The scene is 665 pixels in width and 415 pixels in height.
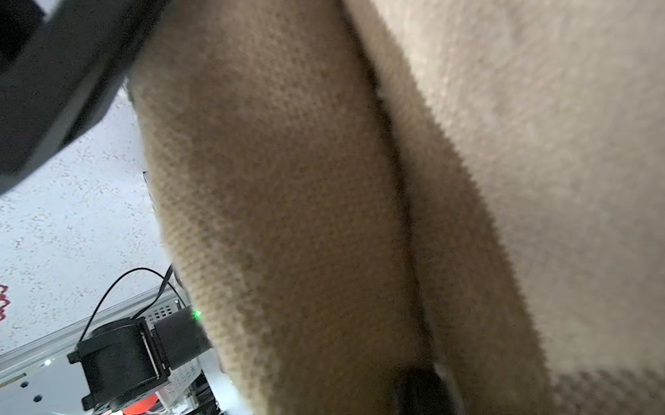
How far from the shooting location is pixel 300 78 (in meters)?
0.068

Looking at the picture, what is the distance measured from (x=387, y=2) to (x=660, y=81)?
4.4cm

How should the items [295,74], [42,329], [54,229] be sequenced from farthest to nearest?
[42,329] → [54,229] → [295,74]

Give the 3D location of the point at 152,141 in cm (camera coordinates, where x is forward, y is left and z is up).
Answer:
(7.4, 3.8, 1.3)

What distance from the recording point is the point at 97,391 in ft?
1.159

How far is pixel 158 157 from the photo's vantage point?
0.074m

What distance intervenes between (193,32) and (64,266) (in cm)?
76.6

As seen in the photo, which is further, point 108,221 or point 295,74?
point 108,221

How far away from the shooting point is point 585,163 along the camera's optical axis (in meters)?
0.048

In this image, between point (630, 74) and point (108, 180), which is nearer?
point (630, 74)

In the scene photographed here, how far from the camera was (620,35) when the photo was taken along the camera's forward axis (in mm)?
41

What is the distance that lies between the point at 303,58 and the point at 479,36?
34mm

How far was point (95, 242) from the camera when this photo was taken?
672mm

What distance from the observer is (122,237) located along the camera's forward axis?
2.301 feet

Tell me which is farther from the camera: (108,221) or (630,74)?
(108,221)

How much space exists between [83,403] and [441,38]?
1.468 feet

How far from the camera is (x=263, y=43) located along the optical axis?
6.8cm

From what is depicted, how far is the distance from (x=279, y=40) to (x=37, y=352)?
34.60 inches

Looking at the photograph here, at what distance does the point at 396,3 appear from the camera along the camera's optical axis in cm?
5.9

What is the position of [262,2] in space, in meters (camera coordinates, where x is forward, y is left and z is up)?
(0.067, 0.014, 0.038)

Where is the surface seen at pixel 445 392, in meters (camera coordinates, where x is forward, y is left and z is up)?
(0.083, -0.029, -0.044)

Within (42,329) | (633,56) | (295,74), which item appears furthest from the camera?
(42,329)

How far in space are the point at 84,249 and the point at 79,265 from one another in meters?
0.034
